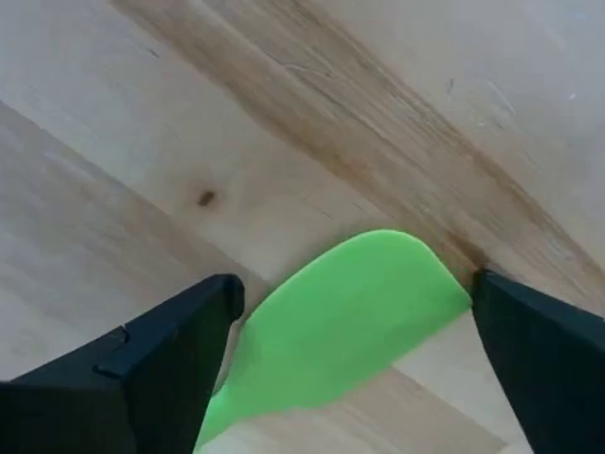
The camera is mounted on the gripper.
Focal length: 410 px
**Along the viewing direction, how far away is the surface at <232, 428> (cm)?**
10.4

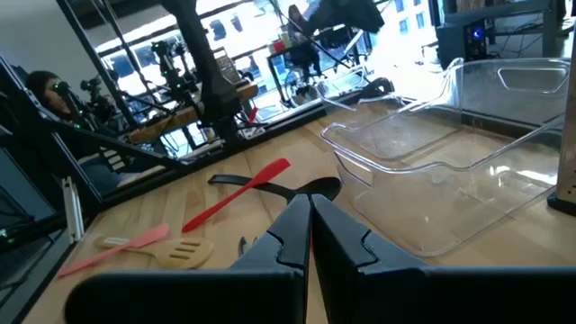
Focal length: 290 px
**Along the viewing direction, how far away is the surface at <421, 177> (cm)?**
24.0

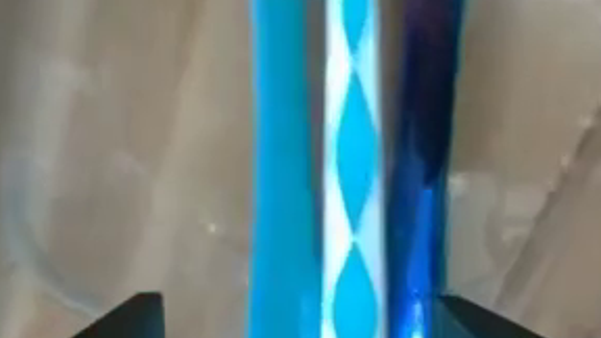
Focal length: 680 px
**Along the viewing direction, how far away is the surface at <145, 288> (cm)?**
16.8

